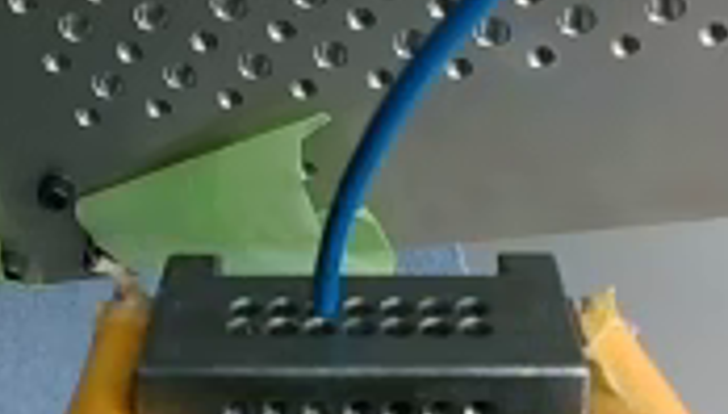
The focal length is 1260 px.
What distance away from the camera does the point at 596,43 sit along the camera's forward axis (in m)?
0.304

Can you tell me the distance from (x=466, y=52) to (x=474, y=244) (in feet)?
0.265

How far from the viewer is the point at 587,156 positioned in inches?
13.19

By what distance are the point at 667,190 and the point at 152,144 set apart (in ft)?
0.460

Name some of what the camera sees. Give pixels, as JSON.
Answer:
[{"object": "thin blue cable", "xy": [445, 31]}]

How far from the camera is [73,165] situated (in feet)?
1.150

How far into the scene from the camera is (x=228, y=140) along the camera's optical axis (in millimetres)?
338

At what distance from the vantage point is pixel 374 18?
0.991ft

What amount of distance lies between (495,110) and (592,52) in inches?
1.20

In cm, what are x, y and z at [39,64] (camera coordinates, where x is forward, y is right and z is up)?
(32.2, -8.4, 3.7)

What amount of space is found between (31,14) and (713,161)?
0.588 ft

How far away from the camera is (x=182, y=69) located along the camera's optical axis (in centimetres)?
32.3

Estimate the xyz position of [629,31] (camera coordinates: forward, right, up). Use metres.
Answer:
(0.300, 0.063, 0.042)

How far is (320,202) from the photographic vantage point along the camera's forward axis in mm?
355

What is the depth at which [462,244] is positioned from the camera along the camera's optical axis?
36.9 centimetres
